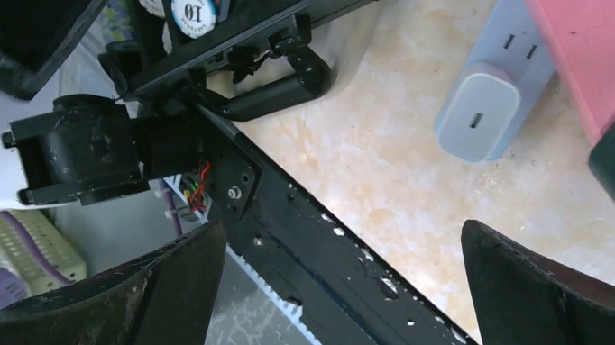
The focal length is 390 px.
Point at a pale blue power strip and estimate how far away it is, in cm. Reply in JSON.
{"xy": [507, 97], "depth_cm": 17.6}
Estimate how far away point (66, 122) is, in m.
0.30
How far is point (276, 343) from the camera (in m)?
0.41
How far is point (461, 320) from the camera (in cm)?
29.2
